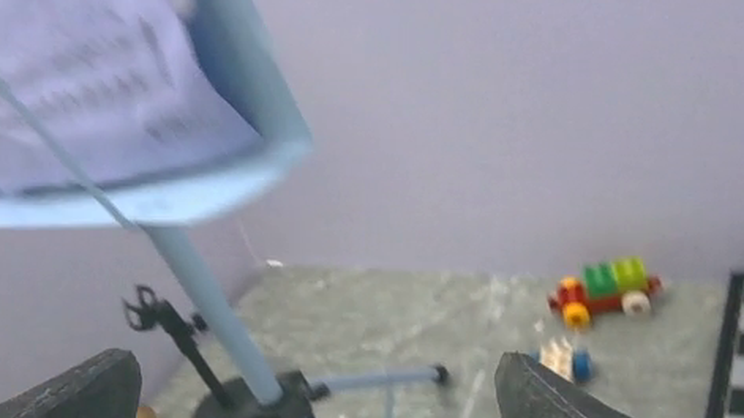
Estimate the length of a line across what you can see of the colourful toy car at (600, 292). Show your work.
Real span ~ 12.0 cm
Opposite edges: (548, 304), (660, 280)
Span in the image = sqrt((660 - 548)**2 + (304 - 280)**2) = 115 px
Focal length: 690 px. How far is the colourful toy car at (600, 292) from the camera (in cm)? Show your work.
Depth = focal length * real span / span in the image = 690 * 12.0 / 115 = 72.0 cm
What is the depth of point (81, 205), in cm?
29.4
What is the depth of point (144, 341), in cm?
101.6
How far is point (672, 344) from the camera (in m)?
0.702
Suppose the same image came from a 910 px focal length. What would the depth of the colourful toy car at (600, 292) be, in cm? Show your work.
Depth = focal length * real span / span in the image = 910 * 12.0 / 115 = 95.0 cm
